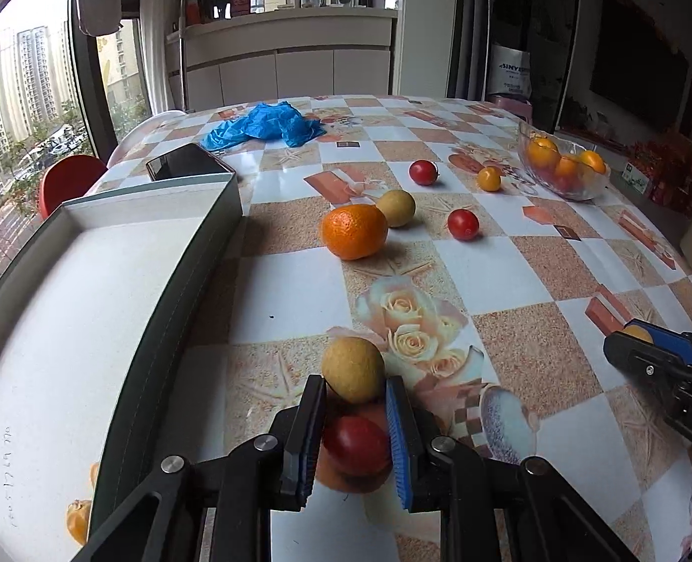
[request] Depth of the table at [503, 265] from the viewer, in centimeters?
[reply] 18.6
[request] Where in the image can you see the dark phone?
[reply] [188, 162]
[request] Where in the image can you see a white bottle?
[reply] not in frame
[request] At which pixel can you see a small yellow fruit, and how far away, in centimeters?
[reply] [489, 178], 25.1 cm
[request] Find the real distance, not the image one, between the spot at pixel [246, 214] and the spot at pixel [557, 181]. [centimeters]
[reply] 30.7
